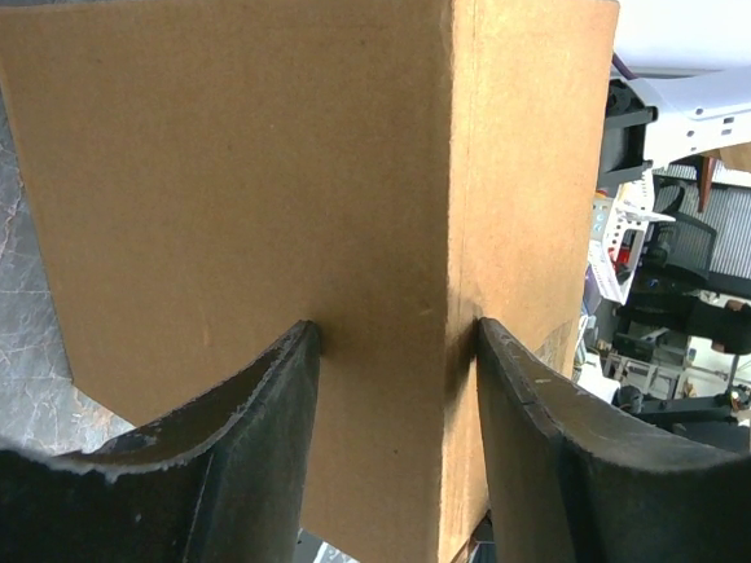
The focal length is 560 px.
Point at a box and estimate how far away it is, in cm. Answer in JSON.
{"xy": [308, 152], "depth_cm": 12.4}
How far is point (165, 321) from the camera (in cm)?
18.4
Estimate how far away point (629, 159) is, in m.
0.46
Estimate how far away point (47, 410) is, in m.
0.25
